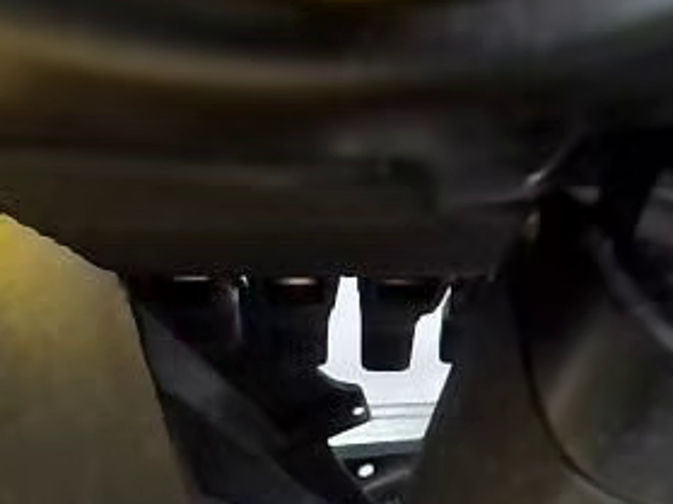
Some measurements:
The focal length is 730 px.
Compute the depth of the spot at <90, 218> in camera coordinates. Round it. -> 7 cm.
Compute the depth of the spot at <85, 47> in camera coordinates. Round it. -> 5 cm.
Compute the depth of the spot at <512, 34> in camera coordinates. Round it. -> 5 cm.
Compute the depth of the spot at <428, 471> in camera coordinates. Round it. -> 7 cm.
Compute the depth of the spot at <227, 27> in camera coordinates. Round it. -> 5 cm.
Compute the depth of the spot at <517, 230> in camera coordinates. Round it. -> 7 cm.
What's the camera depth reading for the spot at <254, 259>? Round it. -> 8 cm.
